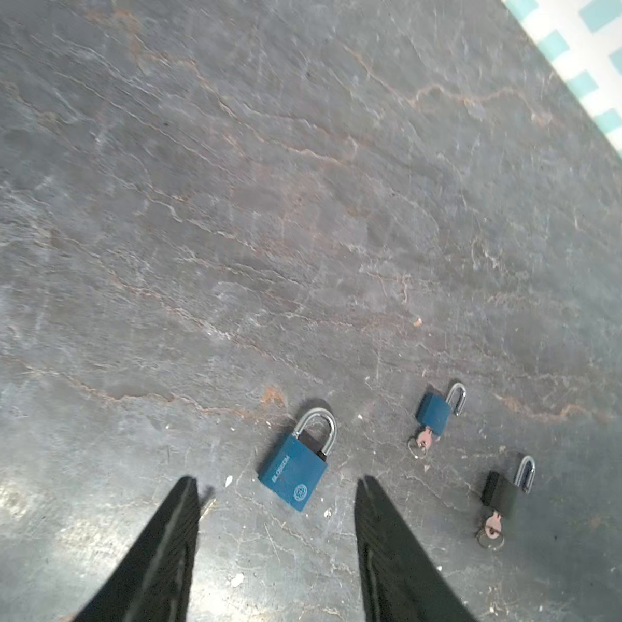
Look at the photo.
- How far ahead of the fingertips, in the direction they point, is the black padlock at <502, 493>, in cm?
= 13.7
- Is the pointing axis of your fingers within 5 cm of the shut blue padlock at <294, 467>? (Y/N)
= N
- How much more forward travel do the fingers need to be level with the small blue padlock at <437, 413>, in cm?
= 15.2
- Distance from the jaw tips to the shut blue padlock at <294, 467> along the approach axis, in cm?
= 10.0
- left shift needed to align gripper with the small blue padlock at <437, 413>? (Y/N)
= N
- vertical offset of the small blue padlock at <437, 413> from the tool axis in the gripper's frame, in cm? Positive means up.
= -11.7
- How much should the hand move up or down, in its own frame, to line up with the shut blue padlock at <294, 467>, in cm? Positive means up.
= -11.1
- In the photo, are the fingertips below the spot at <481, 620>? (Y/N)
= N
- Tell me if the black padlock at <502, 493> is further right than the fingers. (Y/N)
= Y
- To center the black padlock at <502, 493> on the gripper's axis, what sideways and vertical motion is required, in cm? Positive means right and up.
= 20.2, -19.0
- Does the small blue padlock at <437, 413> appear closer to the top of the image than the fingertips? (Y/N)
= Y
